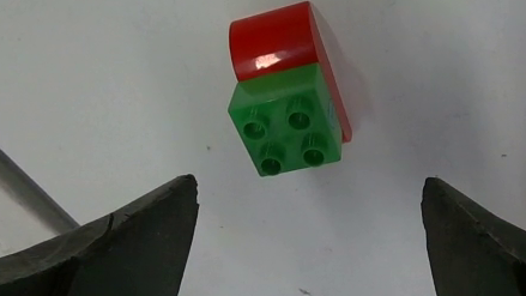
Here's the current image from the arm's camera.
Along where the gripper points, the separation between its tips and the green lego brick at x=282, y=112 is 0.025 meters.
For the fingers to line up with the green lego brick at x=282, y=112, the hand should shift 0.009 meters to the left.
